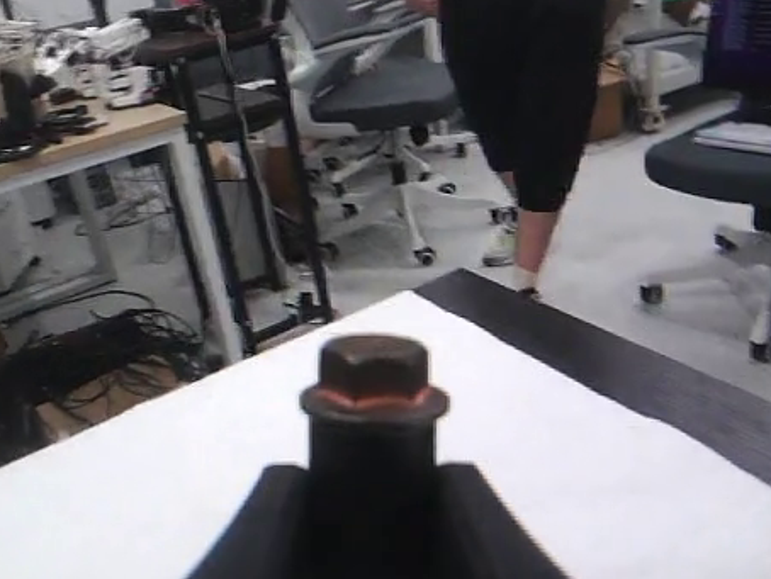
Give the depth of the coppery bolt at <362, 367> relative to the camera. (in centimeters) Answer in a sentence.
In camera coordinates, the coppery bolt at <362, 367> has a depth of 10.7 centimeters.
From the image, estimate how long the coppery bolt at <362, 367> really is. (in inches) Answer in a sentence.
A ruler laid along the coppery bolt at <362, 367> would read about 0.6 inches.
